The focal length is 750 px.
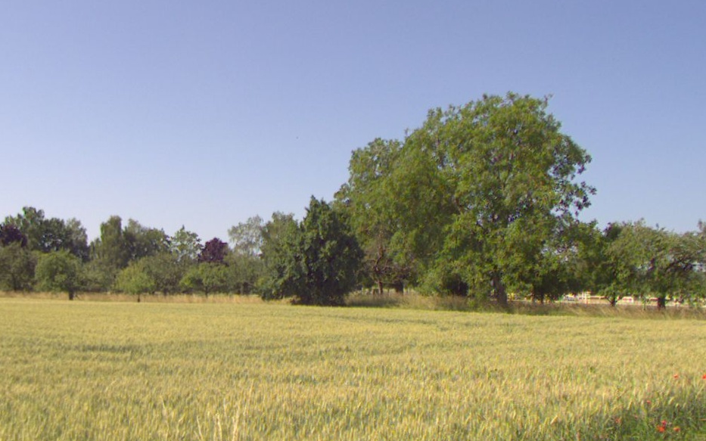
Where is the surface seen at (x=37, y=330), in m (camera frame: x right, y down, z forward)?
(-9.68, 3.22, 21.75)

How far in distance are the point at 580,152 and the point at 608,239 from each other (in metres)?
6.08

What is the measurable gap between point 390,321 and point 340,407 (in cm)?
2417

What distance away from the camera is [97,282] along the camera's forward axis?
232 ft

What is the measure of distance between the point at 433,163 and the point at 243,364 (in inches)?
1663

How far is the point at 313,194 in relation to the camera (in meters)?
54.8

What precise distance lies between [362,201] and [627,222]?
23.8 metres

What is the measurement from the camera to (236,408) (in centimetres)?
752

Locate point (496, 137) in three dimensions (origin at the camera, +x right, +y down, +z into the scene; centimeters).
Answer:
(1000, -566, 5802)

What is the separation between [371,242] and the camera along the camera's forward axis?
66.6m

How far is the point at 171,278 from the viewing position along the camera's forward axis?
7414 cm

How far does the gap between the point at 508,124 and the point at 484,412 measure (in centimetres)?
4795

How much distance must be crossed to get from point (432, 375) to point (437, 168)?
145 ft

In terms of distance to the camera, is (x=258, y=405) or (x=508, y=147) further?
(x=508, y=147)

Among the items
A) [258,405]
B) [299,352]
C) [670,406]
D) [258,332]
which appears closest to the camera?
[258,405]

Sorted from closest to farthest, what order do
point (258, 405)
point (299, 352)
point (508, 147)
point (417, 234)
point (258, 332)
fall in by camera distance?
point (258, 405), point (299, 352), point (258, 332), point (508, 147), point (417, 234)

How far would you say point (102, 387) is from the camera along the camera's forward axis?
9.30 meters

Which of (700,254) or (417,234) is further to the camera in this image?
(417,234)

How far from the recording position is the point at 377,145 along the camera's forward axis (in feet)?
230

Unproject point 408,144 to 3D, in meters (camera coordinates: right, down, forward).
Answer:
(3.83, -5.30, 57.83)

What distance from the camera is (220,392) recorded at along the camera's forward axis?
8728mm

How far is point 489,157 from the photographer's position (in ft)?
205

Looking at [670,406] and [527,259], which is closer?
[670,406]
